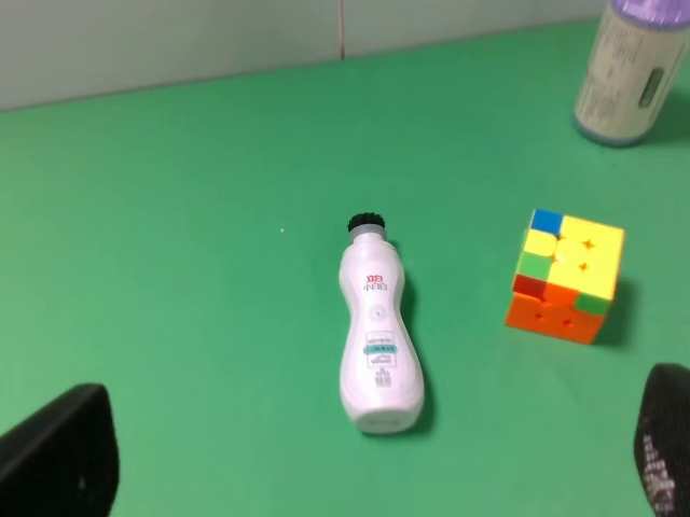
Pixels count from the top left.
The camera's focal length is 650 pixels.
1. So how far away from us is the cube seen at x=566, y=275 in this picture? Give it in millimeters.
314
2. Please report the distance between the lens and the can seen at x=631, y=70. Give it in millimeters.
409
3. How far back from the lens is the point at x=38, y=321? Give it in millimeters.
389
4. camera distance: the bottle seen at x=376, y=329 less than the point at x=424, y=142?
Yep.
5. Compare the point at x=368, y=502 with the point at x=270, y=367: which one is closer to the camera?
point at x=368, y=502
